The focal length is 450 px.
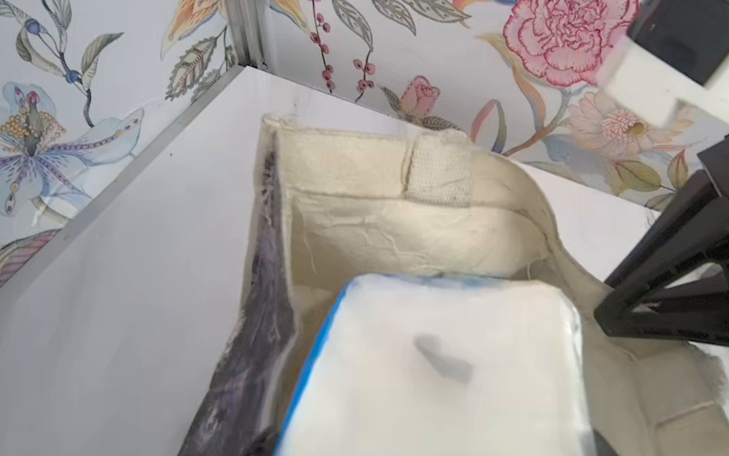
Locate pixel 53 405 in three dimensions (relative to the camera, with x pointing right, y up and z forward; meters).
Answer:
(-0.233, -0.126, 0.403)

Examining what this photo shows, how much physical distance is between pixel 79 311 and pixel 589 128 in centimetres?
57.0

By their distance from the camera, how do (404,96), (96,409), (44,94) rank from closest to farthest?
1. (96,409)
2. (44,94)
3. (404,96)

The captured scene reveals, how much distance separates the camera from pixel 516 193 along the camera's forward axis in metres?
0.234

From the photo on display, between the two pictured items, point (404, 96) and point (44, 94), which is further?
point (404, 96)

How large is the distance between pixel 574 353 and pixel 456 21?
507 millimetres

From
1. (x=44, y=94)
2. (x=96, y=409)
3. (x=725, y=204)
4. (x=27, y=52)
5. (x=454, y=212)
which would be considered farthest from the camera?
(x=44, y=94)

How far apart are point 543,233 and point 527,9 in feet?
1.116

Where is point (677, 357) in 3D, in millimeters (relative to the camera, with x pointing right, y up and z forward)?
(142, -55, 188)

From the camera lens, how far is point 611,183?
579 mm

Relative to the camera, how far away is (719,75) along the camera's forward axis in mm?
137

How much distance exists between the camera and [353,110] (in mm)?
598

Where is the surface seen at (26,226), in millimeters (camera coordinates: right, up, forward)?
(-316, 4, 496)

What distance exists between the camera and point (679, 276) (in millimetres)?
178

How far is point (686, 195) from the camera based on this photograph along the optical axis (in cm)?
18.9

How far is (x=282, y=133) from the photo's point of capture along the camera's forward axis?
0.666 feet

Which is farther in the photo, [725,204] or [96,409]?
[96,409]

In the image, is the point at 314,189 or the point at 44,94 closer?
the point at 314,189

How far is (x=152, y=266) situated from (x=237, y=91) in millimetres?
249

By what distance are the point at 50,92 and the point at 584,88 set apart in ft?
1.817

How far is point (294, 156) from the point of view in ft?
0.682

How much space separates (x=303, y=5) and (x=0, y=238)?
0.396 metres

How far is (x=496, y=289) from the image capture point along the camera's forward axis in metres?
0.102
